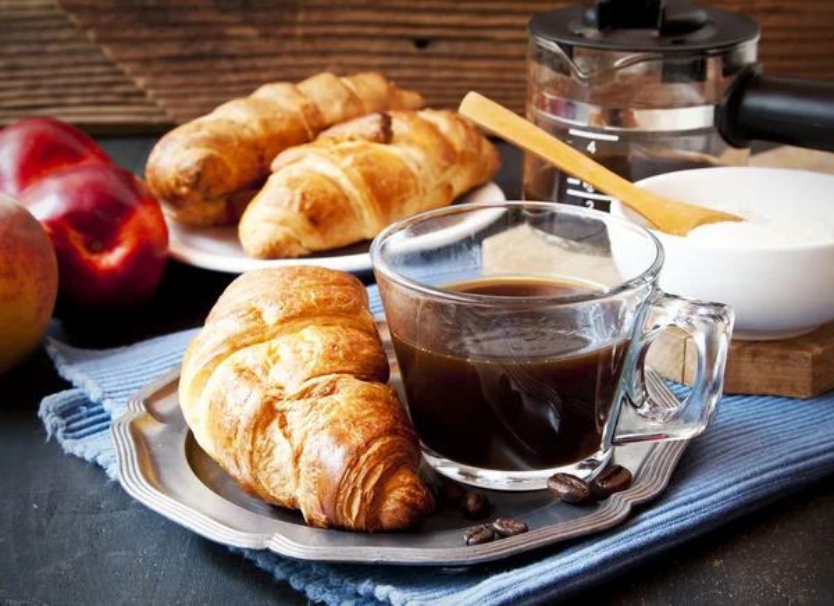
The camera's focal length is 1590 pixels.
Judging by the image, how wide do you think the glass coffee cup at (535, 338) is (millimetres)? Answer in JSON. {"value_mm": 123}
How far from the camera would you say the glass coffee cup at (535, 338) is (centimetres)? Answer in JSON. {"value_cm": 53.3}
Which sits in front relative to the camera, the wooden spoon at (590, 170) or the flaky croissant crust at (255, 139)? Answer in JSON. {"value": "wooden spoon"}
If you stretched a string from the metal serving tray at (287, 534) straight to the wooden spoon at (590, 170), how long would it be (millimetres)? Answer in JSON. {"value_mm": 216}
